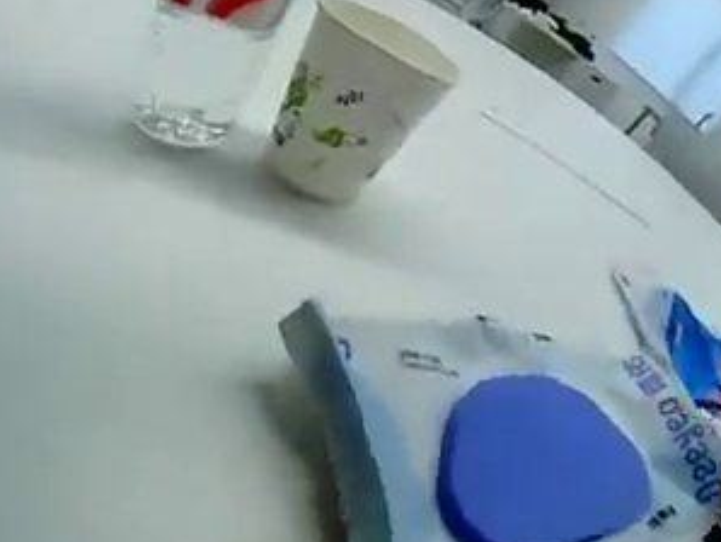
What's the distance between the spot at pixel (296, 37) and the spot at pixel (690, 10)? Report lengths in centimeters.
434.0cm or so.
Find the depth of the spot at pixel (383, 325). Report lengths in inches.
The depth is 7.0in.
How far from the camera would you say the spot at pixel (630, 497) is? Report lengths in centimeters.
Somewhere near 17.1cm.
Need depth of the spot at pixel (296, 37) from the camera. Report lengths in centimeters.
Its depth is about 39.3cm.
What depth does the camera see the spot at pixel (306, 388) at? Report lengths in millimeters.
Maybe 159mm.
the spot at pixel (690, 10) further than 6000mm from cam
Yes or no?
no
